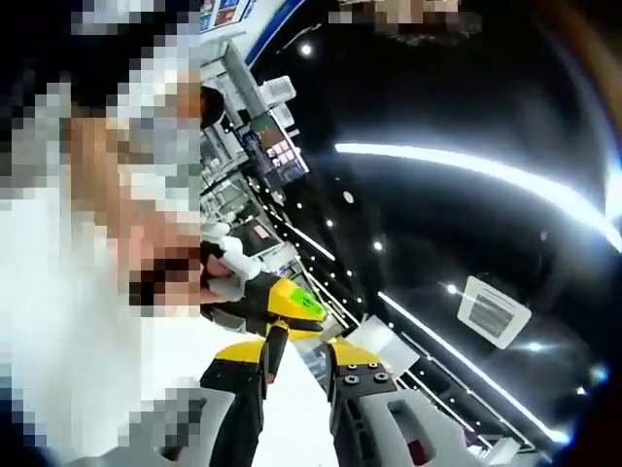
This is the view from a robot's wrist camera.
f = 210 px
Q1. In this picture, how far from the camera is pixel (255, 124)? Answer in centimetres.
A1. Measured from the camera, pixel (255, 124) is 146.2cm away.

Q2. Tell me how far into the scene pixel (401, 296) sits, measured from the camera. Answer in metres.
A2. In camera coordinates, pixel (401, 296) has a depth of 3.786m.

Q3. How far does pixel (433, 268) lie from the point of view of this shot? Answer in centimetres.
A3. The distance from the camera to pixel (433, 268) is 264.6cm.

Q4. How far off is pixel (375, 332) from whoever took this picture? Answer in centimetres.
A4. Seen from the camera, pixel (375, 332) lies at a depth of 482.2cm.

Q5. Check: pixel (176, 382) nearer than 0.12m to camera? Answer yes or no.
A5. No

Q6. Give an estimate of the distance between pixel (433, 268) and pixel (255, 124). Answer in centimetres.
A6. The Euclidean distance from pixel (433, 268) to pixel (255, 124) measures 300.0cm.

